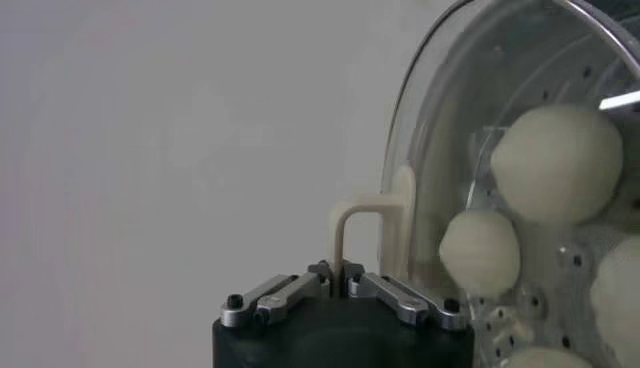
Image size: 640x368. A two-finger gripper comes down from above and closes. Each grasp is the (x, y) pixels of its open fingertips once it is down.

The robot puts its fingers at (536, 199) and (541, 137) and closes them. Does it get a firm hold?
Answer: No

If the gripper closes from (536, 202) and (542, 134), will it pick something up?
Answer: No

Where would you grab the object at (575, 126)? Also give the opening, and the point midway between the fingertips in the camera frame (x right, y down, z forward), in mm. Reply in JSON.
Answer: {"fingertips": [[544, 108], [549, 231]], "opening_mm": 85, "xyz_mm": [152, -11, 220]}

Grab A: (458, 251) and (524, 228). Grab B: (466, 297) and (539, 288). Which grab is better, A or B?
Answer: A

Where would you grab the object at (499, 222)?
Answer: [[478, 202], [485, 306]]

